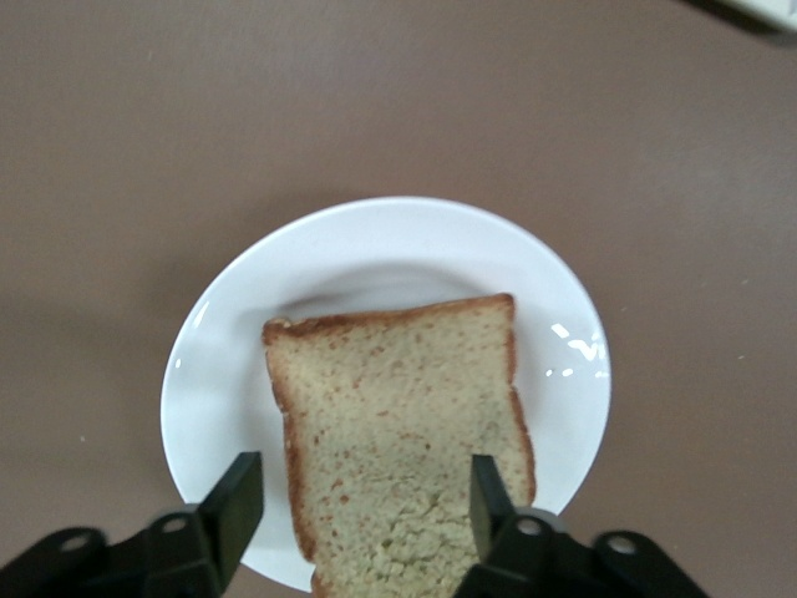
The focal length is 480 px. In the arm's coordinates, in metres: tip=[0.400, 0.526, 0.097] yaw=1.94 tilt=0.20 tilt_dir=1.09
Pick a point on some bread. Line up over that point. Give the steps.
Bread: pixel (389, 398)
Spot straight below the gripper: (363, 429)
Gap right in the picture: about 0.011 m
Gap up in the picture: about 0.010 m
Picture right, in the arm's axes = (cos(yaw), sin(yaw)) = (cos(1.94), sin(1.94)) = (-0.361, 0.933)
Picture up, in the arm's axes = (-sin(yaw), cos(yaw)) = (-0.933, -0.361)
Move = gap right * picture right + gap up * picture up = 0.011 * (-0.361, 0.933) + 0.010 * (-0.933, -0.361) = (-0.013, 0.007) m
Goal = tip + move = (0.400, 0.526) + (-0.013, 0.007) = (0.387, 0.533) m
Distance to move = sqrt((-0.013)^2 + 0.007^2) = 0.015 m
Lined up already (within 0.02 m)? 0.015 < 0.02, so yes
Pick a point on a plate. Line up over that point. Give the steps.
Plate: pixel (382, 252)
Spot straight below the gripper: (363, 429)
Gap right in the picture: about 0.014 m
Gap up in the picture: about 0.064 m
Picture right, in the arm's axes = (cos(yaw), sin(yaw)) = (cos(1.94), sin(1.94)) = (-0.361, 0.933)
Picture up, in the arm's axes = (-sin(yaw), cos(yaw)) = (-0.933, -0.361)
Move = gap right * picture right + gap up * picture up = 0.014 * (-0.361, 0.933) + 0.064 * (-0.933, -0.361) = (-0.065, -0.010) m
Goal = tip + move = (0.400, 0.526) + (-0.065, -0.010) = (0.335, 0.516) m
Distance to move = sqrt((-0.065)^2 + (-0.010)^2) = 0.066 m
Lined up already (within 0.02 m)? 0.066 >= 0.02, so no
